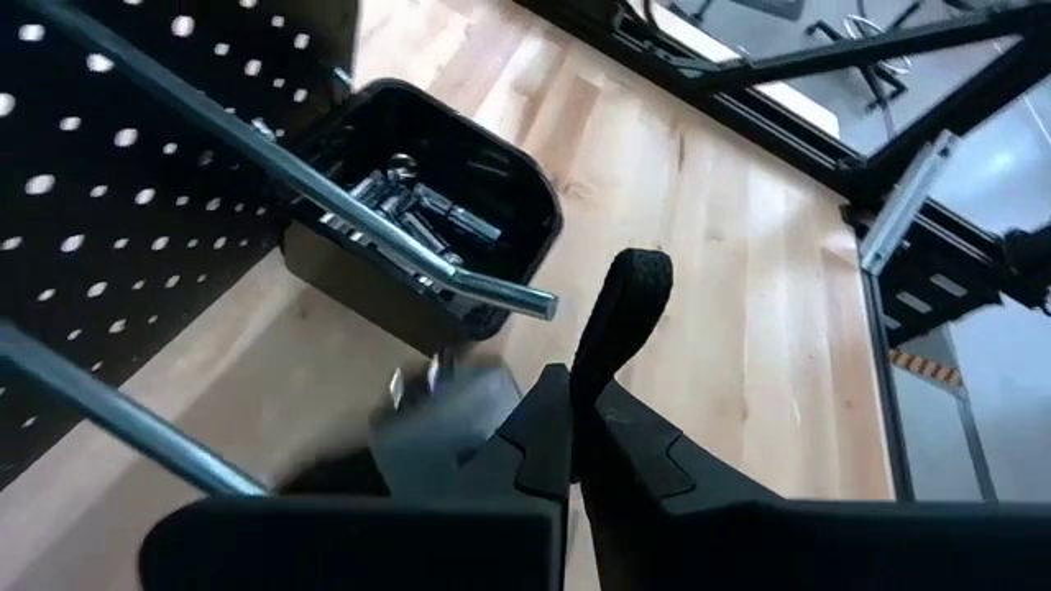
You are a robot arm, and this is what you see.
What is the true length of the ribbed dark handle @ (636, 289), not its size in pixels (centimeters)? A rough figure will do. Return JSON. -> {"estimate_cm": 3}
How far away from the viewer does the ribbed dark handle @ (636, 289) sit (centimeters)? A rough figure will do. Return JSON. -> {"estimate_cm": 8}
